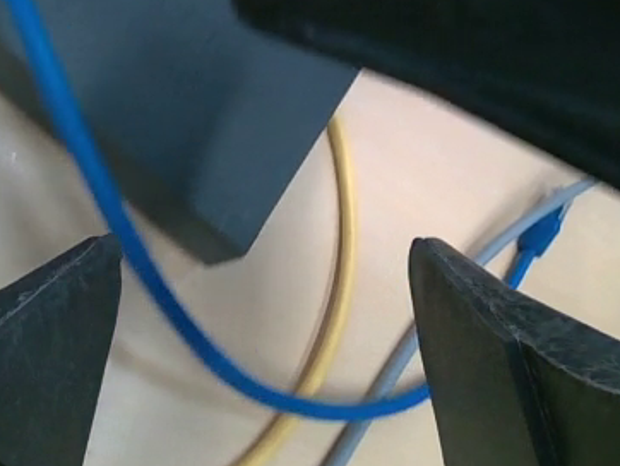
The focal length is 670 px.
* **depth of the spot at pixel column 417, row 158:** 29.4 cm
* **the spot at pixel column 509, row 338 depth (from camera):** 9.0 cm
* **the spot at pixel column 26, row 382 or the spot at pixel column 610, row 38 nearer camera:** the spot at pixel column 610, row 38
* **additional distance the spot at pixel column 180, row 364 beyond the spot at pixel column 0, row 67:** 3.5 cm
